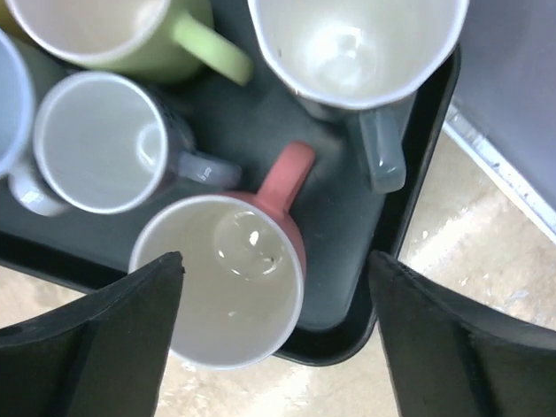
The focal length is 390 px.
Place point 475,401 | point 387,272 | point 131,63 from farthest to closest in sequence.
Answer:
1. point 131,63
2. point 387,272
3. point 475,401

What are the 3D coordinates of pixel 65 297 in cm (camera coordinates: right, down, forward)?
(-16.7, 7.0, 29.9)

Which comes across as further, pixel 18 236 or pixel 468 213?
pixel 18 236

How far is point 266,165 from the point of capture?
10.58 inches

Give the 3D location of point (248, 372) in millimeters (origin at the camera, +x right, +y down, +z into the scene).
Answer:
(-23, 125, 290)

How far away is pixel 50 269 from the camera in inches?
10.93

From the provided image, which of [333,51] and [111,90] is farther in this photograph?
[333,51]

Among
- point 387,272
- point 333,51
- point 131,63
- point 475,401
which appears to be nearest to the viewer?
point 475,401

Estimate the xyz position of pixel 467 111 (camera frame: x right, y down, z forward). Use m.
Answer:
(0.136, -0.070, 0.277)

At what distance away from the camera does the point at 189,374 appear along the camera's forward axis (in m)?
0.30

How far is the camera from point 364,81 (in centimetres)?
24.7

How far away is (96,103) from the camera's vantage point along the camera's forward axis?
0.20m

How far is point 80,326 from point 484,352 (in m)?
0.08

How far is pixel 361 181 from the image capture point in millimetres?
262

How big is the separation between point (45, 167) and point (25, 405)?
15.9cm

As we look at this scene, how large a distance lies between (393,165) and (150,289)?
0.366 feet

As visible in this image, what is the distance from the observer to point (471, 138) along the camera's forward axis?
28.5cm

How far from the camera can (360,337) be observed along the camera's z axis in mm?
255

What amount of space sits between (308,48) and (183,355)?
19.3 cm

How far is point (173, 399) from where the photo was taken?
0.30m

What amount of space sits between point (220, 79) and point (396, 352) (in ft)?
0.70

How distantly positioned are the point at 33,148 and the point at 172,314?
12.7cm

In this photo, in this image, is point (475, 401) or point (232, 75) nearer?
point (475, 401)
